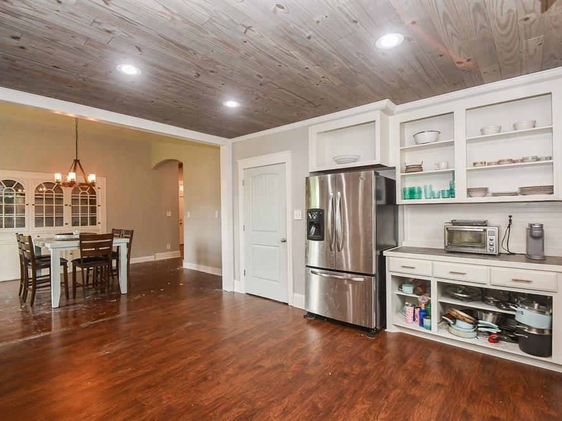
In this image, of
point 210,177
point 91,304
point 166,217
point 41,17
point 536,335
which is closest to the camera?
point 41,17

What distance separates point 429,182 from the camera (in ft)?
10.7

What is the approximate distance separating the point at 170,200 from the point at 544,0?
786cm

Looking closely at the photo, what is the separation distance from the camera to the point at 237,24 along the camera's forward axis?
187 centimetres

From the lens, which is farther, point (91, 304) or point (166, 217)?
point (166, 217)

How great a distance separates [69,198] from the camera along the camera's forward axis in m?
6.36

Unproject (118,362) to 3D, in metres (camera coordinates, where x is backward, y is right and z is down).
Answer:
(-2.58, -1.36, 1.28)

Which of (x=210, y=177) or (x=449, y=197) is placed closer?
(x=449, y=197)

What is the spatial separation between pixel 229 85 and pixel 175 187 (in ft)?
19.7

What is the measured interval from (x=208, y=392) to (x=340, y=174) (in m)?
2.32

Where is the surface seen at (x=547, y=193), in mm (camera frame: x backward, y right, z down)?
(-2445, 2244, -143)

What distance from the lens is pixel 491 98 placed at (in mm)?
2709

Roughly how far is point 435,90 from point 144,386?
11.6 feet

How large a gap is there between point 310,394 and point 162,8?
2.60 meters

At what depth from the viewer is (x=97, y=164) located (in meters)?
6.73

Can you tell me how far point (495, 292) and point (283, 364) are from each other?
2.09m

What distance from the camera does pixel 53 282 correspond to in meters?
4.11

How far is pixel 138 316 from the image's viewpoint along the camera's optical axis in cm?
370

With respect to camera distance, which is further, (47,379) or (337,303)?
(337,303)

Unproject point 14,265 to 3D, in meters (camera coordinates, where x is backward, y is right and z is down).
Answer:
(-5.73, -4.89, 1.02)

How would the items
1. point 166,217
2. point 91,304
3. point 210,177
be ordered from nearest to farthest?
point 91,304 < point 210,177 < point 166,217

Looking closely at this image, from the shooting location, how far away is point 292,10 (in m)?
1.74

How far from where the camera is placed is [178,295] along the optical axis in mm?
4624
